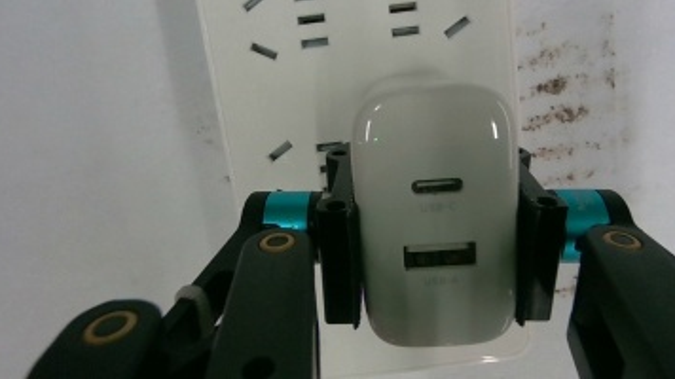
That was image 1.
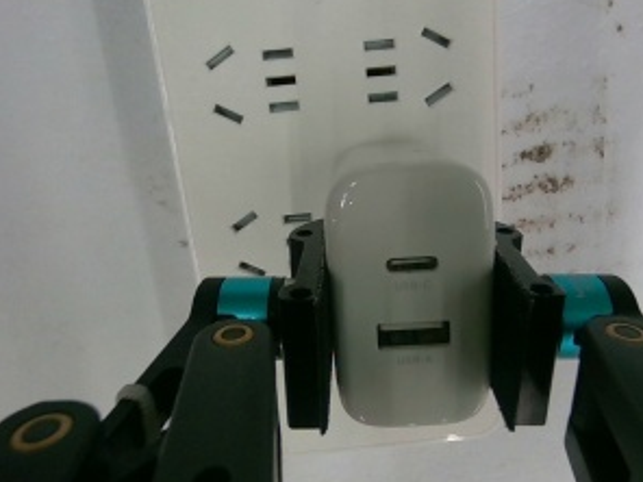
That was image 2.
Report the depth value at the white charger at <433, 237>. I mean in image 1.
0.078 m
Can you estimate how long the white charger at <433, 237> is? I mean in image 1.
0.051 m
